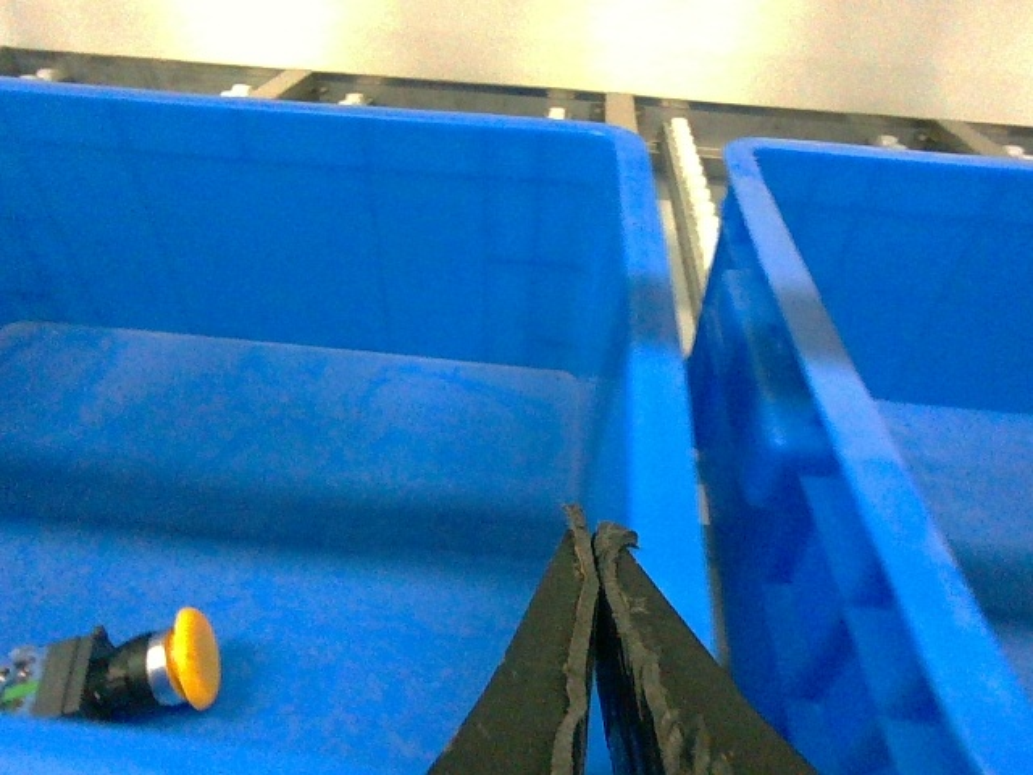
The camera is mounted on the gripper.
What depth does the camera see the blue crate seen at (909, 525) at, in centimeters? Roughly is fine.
It's roughly 14 centimeters from the lens.
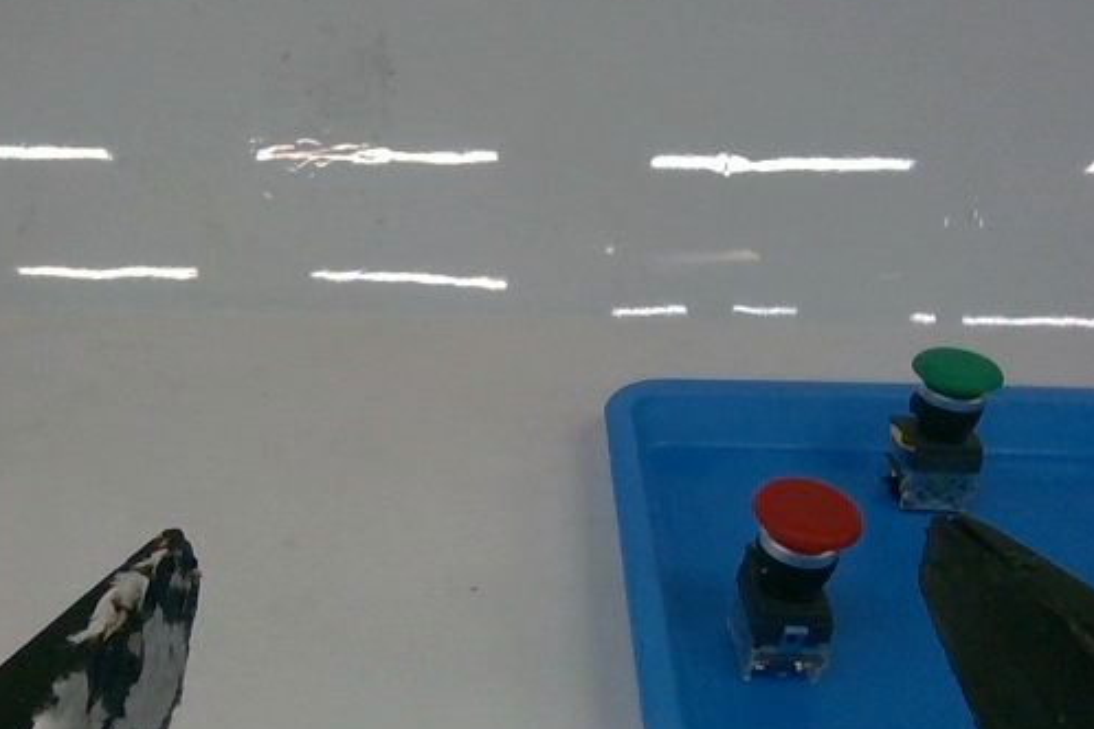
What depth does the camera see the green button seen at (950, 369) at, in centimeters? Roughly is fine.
It's roughly 41 centimeters from the lens.
